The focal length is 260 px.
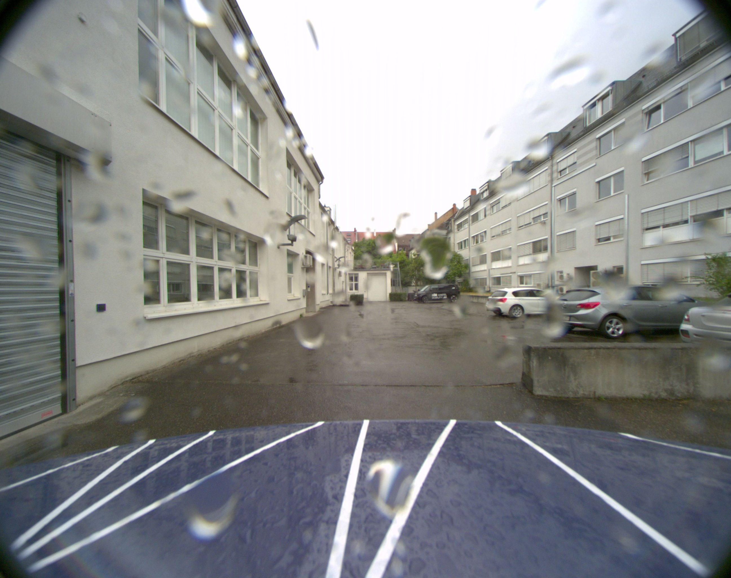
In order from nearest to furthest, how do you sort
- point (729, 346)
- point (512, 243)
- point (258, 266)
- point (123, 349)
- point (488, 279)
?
1. point (123, 349)
2. point (729, 346)
3. point (258, 266)
4. point (512, 243)
5. point (488, 279)

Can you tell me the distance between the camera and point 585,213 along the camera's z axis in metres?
19.1

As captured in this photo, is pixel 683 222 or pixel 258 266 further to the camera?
pixel 683 222

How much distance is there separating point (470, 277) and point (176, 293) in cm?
3633

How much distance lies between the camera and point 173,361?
491 centimetres

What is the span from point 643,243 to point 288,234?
67.0ft

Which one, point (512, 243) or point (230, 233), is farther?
point (512, 243)

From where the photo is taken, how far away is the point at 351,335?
28.6 ft

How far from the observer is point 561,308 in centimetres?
802

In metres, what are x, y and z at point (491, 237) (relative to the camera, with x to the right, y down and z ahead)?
(15.59, -6.78, 32.21)

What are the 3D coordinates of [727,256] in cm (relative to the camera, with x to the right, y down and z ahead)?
(1672, -162, 1191)

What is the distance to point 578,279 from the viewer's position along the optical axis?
2002 centimetres

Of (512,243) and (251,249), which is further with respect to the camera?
(512,243)

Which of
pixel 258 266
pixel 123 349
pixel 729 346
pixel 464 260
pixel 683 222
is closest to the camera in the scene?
pixel 123 349

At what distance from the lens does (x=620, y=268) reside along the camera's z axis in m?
16.9

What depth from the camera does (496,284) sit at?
3127cm

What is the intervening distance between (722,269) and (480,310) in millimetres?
9995

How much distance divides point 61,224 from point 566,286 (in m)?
26.7

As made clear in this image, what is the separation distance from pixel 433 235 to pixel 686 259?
120 ft

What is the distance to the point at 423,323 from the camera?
38.5 feet

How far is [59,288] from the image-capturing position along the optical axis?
314 centimetres

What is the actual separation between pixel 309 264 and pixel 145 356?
28.5 feet

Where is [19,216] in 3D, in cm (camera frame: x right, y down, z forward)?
(-378, -81, 279)
